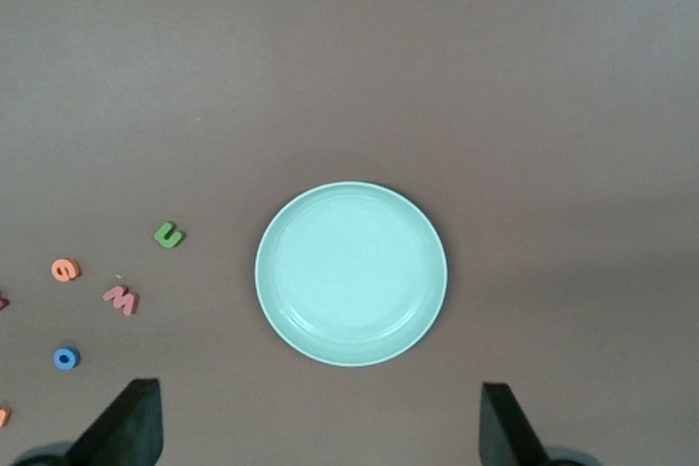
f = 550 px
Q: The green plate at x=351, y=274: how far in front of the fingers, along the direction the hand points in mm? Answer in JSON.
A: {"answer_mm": 412}
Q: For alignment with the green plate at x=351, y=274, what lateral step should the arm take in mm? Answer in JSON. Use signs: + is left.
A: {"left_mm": -4}
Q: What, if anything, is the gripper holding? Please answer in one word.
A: Nothing
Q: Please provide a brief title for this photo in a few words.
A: Turquoise Plate and Colourful Letters
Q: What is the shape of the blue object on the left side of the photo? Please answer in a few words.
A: A ring, like the letter O
